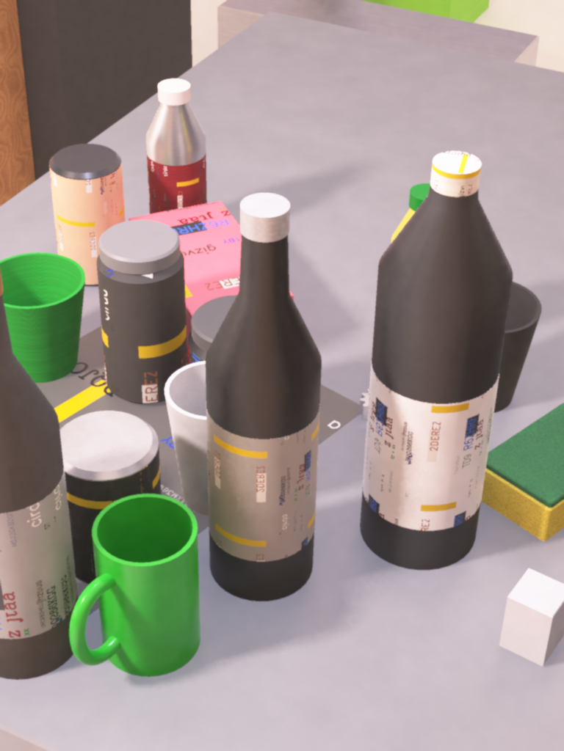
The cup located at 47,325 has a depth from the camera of 1103 millimeters.
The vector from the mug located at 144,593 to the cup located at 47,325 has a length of 334 millimeters.
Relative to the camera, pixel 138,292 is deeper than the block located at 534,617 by 168 millimeters.
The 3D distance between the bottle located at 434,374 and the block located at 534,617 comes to 177 millimeters.
